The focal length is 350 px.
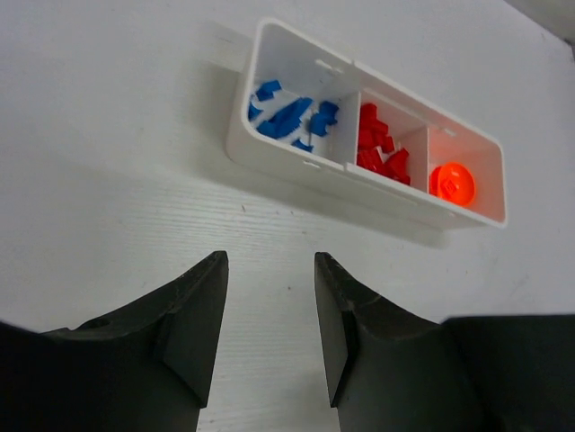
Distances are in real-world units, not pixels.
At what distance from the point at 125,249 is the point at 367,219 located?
8.38 inches

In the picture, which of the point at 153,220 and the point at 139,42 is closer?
the point at 153,220

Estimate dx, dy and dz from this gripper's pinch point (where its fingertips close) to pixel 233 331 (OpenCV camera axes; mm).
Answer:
(-35, 64, 105)

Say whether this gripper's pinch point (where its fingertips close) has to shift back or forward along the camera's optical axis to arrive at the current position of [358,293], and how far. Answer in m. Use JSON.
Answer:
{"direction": "back", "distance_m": 0.054}

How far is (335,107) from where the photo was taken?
0.329 metres

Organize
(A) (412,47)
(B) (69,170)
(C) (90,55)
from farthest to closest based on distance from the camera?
1. (A) (412,47)
2. (C) (90,55)
3. (B) (69,170)

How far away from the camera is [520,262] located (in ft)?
1.476

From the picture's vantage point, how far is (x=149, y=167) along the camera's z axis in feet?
0.821

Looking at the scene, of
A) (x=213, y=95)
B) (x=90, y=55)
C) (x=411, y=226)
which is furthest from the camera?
(x=411, y=226)

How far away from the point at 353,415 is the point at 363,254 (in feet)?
0.838

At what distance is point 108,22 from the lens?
257 mm

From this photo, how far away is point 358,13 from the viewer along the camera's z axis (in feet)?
1.296

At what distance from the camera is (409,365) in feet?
0.159

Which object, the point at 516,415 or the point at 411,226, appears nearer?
the point at 516,415

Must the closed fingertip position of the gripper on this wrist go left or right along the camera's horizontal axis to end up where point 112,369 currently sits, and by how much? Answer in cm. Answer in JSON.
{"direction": "left", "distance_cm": 2.0}

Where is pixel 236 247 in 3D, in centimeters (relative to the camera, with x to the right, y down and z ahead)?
(-4.1, 2.0, 27.0)

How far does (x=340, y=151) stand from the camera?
30.9 centimetres

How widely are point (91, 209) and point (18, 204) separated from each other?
0.038 metres

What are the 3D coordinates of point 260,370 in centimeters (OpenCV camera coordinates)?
(-2.1, 11.0, 25.9)

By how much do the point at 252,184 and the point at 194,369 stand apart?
8.01 inches

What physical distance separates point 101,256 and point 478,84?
1.689 ft

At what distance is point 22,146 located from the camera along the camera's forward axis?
0.216m

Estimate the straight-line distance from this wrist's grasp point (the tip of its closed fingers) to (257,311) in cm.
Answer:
13.0

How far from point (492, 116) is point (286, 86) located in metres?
0.339

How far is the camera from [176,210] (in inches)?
9.97

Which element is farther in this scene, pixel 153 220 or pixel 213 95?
pixel 213 95

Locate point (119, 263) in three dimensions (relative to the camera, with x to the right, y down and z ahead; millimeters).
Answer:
(-111, 27, 229)
